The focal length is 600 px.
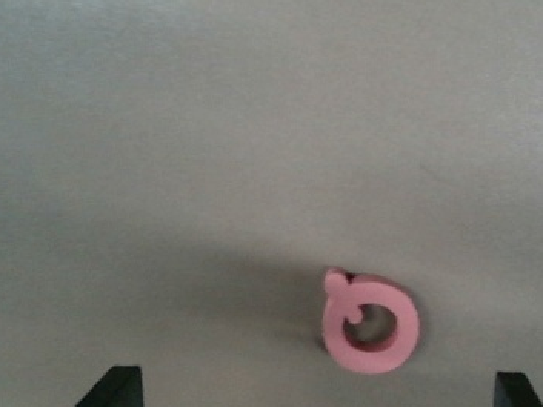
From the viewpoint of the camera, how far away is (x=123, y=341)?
0.22 metres

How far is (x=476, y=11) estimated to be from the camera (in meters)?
0.18

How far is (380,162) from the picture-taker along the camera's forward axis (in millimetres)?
193

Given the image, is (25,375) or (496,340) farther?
(25,375)

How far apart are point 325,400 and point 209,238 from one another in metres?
0.07

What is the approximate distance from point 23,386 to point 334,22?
16.5cm

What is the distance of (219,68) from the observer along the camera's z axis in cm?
19.5

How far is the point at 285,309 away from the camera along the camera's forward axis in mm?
206

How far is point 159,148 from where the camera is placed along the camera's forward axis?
20.2 centimetres

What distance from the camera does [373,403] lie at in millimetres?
209

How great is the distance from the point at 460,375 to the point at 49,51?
17.5 centimetres

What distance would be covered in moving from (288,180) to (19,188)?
0.09 metres

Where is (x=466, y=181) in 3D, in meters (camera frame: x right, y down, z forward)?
(0.064, -0.007, 0.190)

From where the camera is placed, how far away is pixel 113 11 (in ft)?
0.64

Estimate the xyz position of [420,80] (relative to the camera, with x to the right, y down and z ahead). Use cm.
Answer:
(4.8, -4.0, 18.7)

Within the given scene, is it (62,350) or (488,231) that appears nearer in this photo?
(488,231)

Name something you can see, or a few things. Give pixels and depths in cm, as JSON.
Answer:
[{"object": "pink letter", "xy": [368, 323], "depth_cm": 20.2}]
